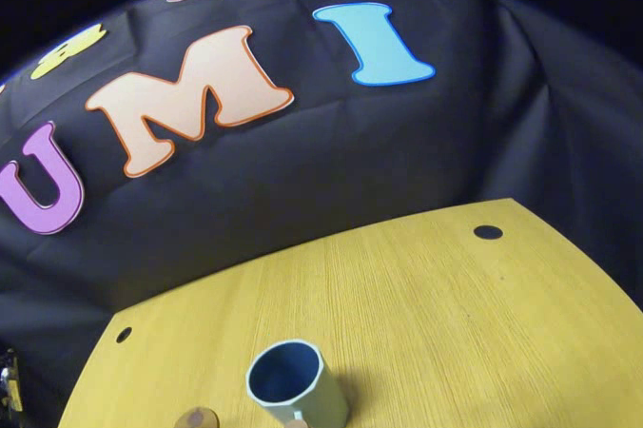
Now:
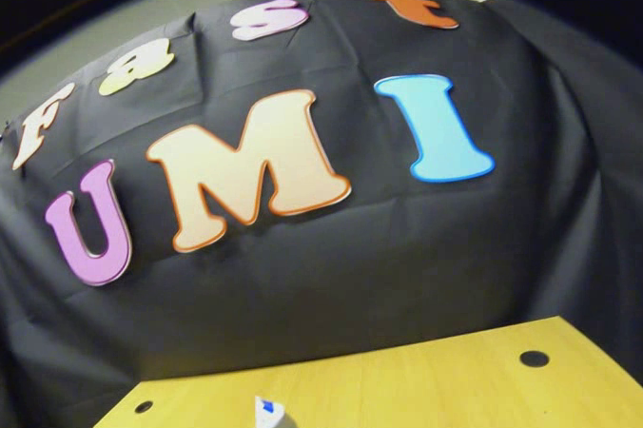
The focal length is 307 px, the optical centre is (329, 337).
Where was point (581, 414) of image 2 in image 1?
[537, 282]
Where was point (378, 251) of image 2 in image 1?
[325, 146]
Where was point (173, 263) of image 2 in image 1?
[127, 190]
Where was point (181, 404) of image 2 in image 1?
[158, 321]
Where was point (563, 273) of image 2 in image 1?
[513, 161]
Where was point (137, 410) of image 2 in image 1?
[118, 339]
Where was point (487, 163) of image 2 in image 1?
[428, 70]
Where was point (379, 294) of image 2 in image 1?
[331, 184]
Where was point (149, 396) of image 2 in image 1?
[127, 322]
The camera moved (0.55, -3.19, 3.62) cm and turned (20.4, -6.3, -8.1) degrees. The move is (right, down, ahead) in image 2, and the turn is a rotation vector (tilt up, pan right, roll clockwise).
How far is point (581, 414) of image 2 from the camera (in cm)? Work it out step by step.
Match in image 1: (537, 282)
Lens distortion: too large to triangulate
Depth ≈ 26.6 cm
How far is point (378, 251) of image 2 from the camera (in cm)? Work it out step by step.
Match in image 1: (325, 146)
Lens distortion: too large to triangulate
Depth ≈ 54.2 cm
